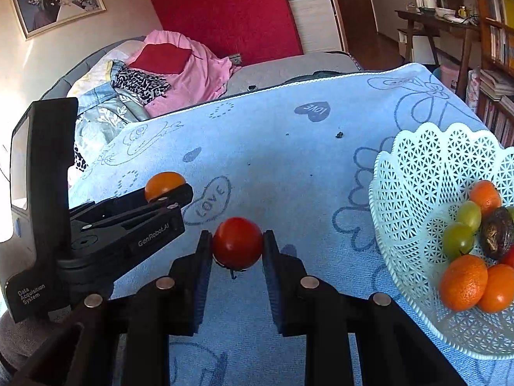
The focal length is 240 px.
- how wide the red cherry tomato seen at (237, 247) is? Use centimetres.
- 2.9 centimetres.
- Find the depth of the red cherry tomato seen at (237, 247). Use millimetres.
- 112 millimetres.
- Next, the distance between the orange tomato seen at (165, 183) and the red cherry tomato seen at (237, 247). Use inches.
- 4.9 inches.
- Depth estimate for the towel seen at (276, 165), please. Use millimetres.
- 302 millimetres.
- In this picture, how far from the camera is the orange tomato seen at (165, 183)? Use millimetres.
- 215 millimetres.
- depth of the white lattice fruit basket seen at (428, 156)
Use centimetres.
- 17.4 centimetres.
